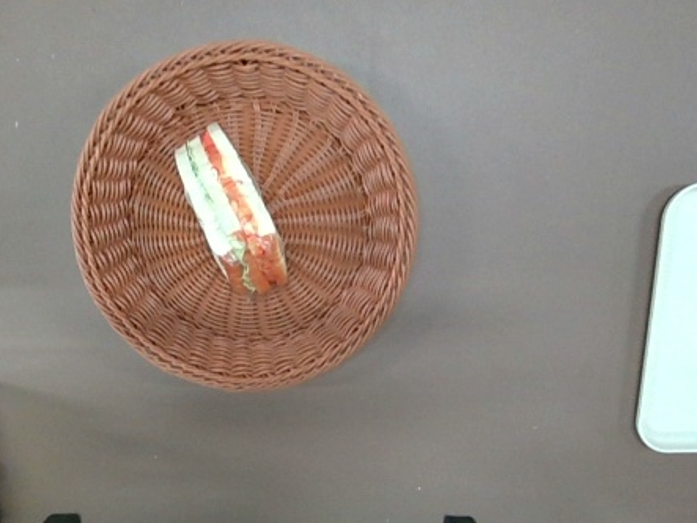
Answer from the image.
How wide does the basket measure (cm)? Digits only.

29.3

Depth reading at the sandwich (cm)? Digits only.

46.4

